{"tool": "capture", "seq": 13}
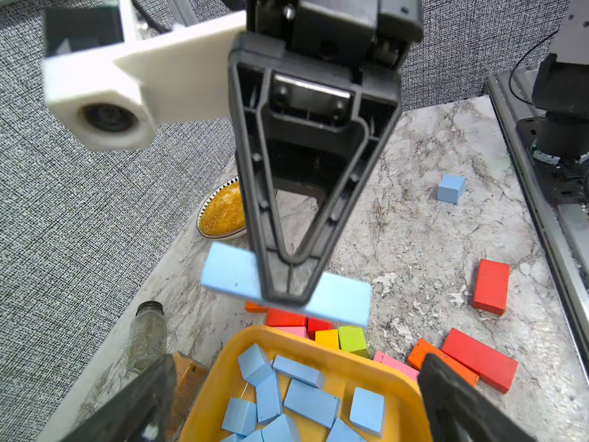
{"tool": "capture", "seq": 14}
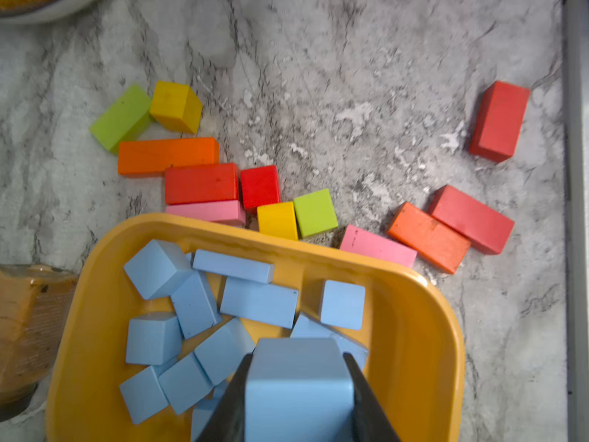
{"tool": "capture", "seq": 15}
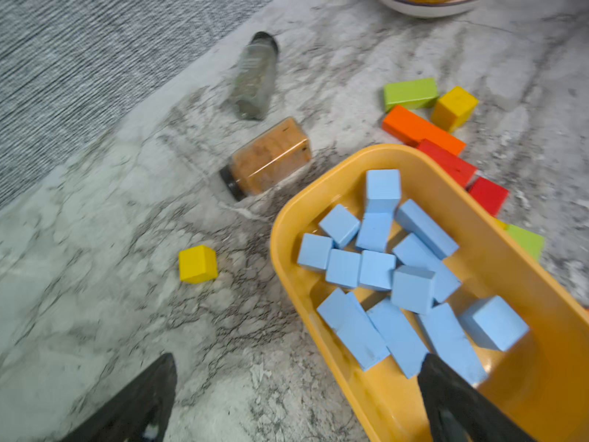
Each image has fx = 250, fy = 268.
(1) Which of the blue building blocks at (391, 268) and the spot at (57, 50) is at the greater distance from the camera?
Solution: the spot at (57, 50)
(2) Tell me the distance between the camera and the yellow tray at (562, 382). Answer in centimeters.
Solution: 18.0 cm
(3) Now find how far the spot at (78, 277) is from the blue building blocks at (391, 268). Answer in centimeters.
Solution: 37.0 cm
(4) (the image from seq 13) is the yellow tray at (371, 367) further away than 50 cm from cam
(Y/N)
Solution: N
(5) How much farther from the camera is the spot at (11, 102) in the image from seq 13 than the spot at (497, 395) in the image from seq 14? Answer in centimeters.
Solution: 21.8 cm
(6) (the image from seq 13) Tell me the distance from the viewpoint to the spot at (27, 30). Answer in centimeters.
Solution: 43.4 cm
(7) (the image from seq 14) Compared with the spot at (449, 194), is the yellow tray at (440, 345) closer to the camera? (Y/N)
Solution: Y
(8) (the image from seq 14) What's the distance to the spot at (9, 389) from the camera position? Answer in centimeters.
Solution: 18.0 cm
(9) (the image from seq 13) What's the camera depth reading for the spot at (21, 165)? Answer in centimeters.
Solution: 42.6 cm
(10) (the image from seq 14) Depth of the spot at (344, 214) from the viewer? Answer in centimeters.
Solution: 21.8 cm
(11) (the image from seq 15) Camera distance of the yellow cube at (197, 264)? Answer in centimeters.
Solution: 25.8 cm
